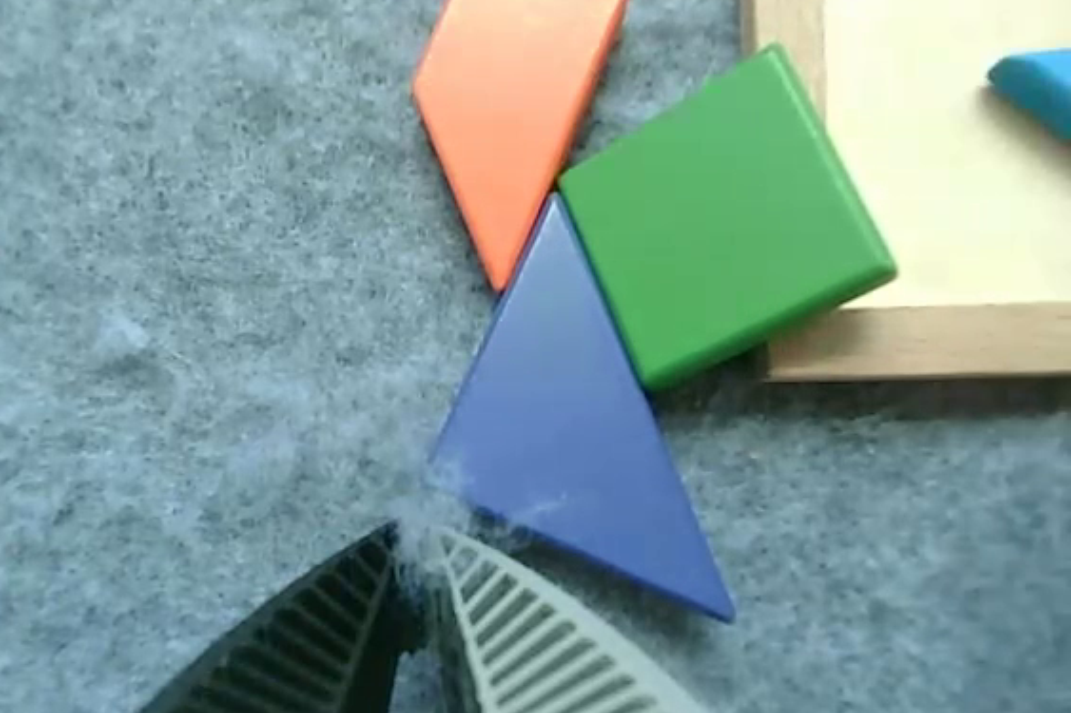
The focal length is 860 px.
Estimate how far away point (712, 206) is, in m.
0.116
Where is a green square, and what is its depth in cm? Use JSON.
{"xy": [723, 213], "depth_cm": 11.6}
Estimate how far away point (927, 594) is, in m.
0.126
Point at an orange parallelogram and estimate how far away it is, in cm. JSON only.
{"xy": [520, 80], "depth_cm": 12.6}
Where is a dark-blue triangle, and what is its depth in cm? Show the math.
Position in the image: (573, 434)
Edge pixels: (451, 489), (649, 405)
Apparent span = sqrt((649 - 451)**2 + (489 - 405)**2) = 215 px
Actual span ~ 3.0 cm
Depth = focal length * actual span / apparent span = 860 * 3.0 / 215 = 12.0 cm
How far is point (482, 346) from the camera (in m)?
0.123
